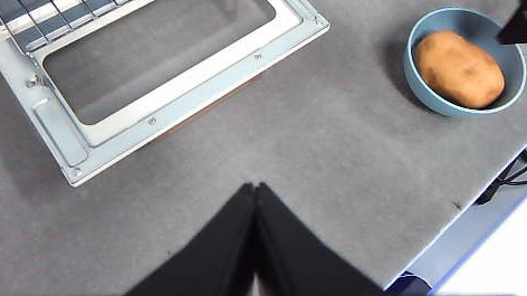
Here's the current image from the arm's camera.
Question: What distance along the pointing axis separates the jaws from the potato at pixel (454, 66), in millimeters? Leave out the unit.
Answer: 380

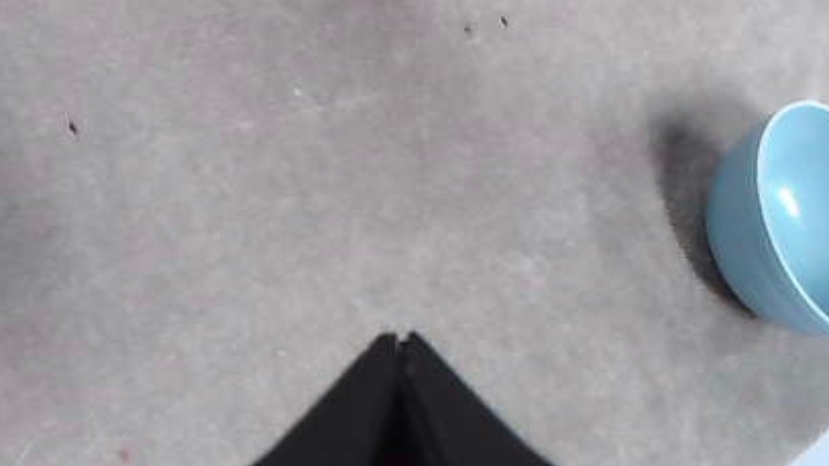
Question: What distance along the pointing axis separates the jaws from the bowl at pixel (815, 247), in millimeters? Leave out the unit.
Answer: 352

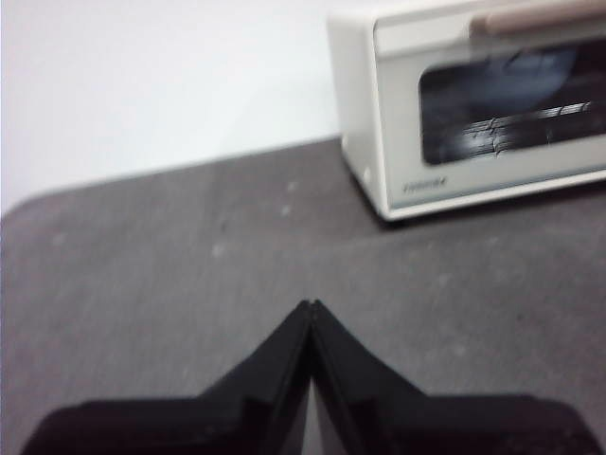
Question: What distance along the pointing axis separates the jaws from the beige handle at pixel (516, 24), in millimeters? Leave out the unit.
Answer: 243

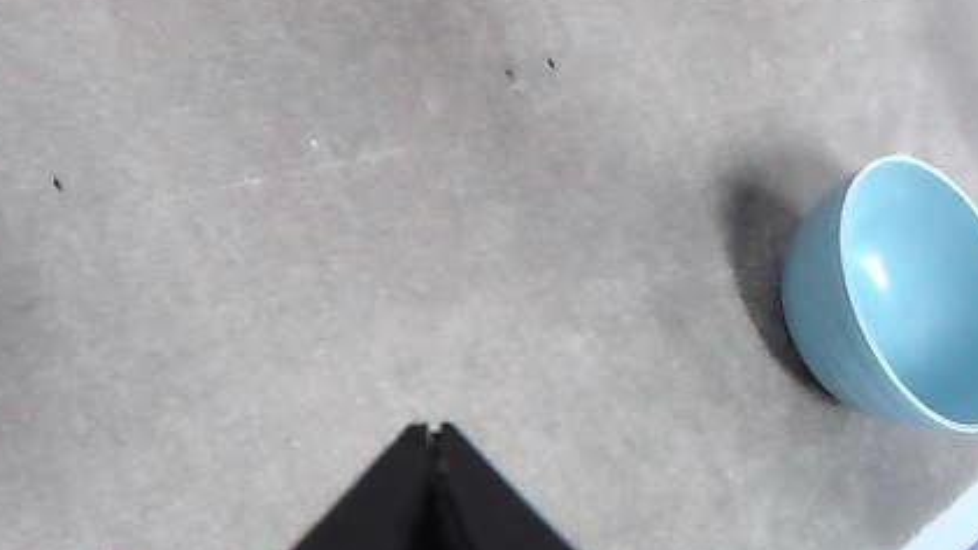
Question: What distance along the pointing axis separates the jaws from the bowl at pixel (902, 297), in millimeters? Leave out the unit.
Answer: 360

